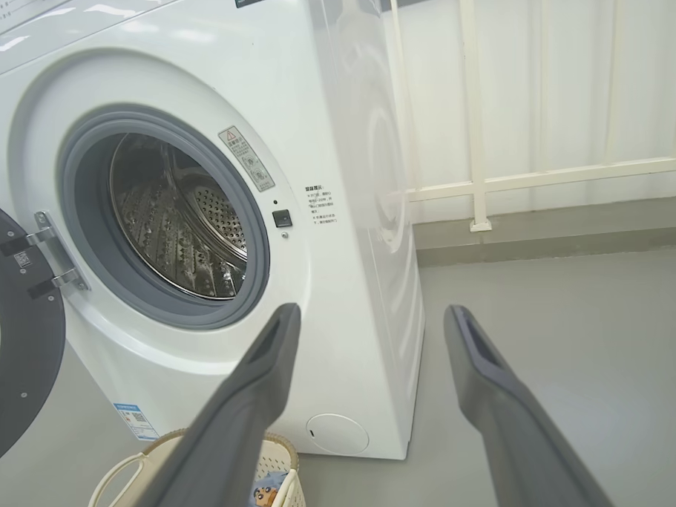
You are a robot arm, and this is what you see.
Order point (305, 218) and point (516, 430) by distance to the camera: which is closest?
Point (516, 430), it seems.
Order point (439, 233) and point (361, 191) by distance to the camera: which is closest?
Point (361, 191), it seems.
Order point (658, 140) and point (27, 462) by distance to the camera: which is closest?
Point (27, 462), it seems.
depth from camera for point (58, 70)
In inches, please.
Roughly 18.4 inches from the viewpoint.
Q: distance between point (658, 140) and point (305, 218), in inches?
That's roughly 48.5 inches.
If I drew a straight line from point (58, 70) to point (516, 430), how long would it be, in inches?
About 23.8 inches apart.
